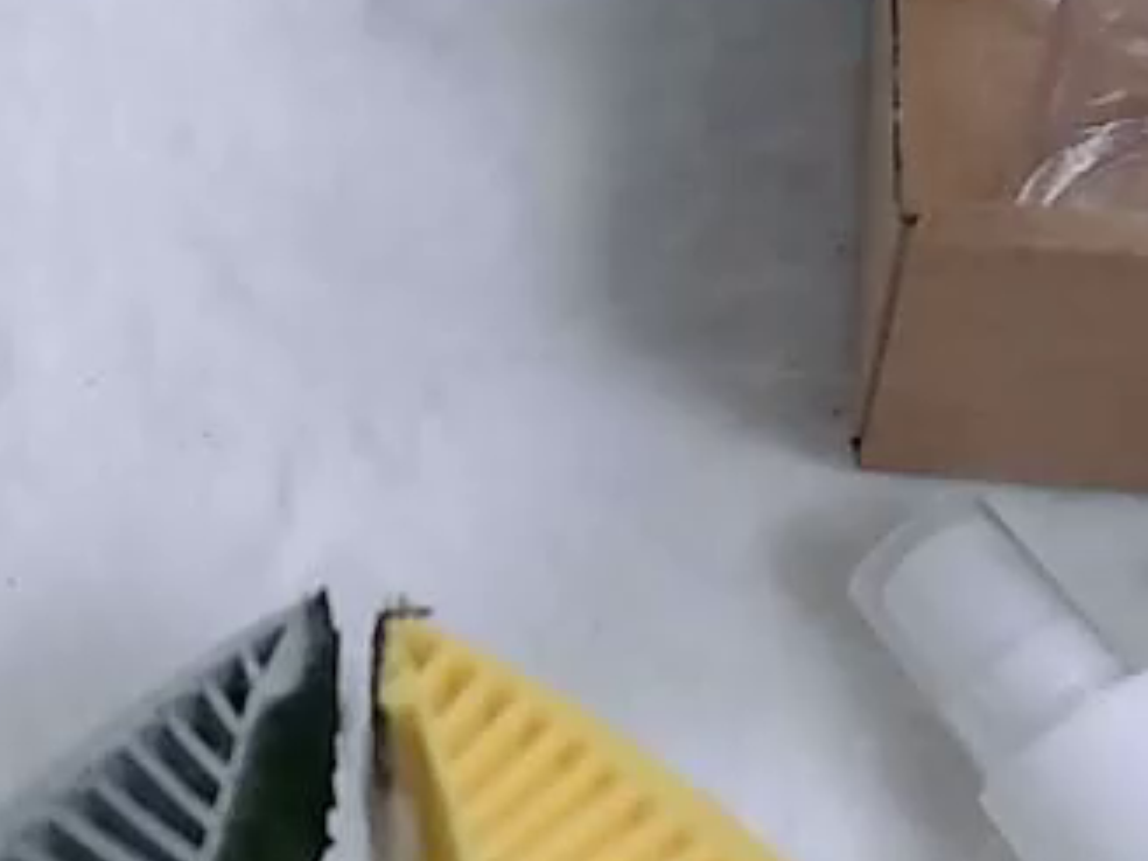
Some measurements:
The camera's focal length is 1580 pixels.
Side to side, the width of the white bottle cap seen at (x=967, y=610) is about 1.6 centimeters.
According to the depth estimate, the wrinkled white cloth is 21.4 centimeters from the camera.
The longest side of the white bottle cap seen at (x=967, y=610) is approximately 2.4 centimeters.
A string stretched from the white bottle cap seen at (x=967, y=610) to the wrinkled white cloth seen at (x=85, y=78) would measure 13.1 centimeters.
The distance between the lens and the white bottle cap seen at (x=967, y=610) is 16.4 centimeters.
